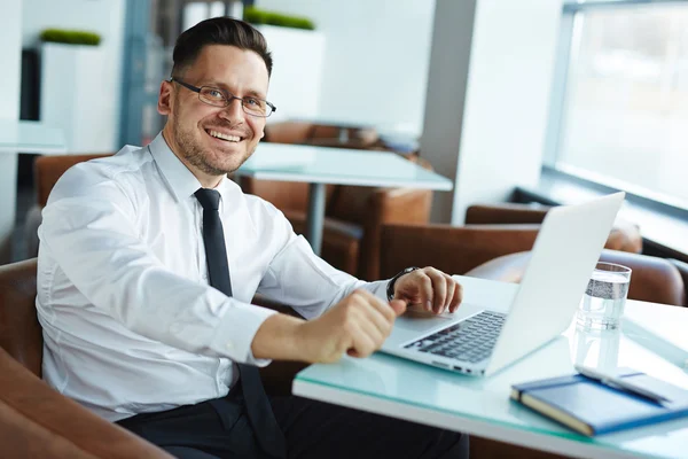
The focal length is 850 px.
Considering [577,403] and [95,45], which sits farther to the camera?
[95,45]

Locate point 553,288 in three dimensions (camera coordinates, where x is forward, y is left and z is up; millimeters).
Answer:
(1377, -340, -96)

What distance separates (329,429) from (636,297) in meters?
1.32

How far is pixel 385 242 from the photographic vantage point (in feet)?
11.0

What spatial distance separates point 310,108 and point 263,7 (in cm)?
117

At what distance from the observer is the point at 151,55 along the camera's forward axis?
10156mm

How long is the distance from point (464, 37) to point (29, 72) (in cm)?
519

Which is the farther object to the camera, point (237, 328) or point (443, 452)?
point (443, 452)

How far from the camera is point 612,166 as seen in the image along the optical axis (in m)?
5.11

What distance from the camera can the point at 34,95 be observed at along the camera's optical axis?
331 inches

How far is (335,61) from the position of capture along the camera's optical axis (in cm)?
895

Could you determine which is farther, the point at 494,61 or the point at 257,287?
the point at 494,61

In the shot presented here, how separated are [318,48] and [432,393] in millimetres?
7712

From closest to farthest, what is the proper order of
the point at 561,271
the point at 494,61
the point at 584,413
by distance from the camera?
the point at 584,413, the point at 561,271, the point at 494,61

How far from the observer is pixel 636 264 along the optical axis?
2.71 meters

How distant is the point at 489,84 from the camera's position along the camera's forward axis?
4773 millimetres

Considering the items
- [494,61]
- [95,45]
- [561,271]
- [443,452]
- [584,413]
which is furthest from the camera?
[95,45]

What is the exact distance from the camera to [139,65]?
9.45 metres

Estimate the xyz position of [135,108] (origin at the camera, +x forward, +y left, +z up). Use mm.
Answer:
(9531, 2343, 1362)

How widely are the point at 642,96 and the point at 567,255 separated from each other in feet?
12.5

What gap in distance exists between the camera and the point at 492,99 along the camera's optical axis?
189 inches

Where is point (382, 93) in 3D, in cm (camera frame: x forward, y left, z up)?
(890, -40, 143)

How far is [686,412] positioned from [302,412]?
0.86 meters
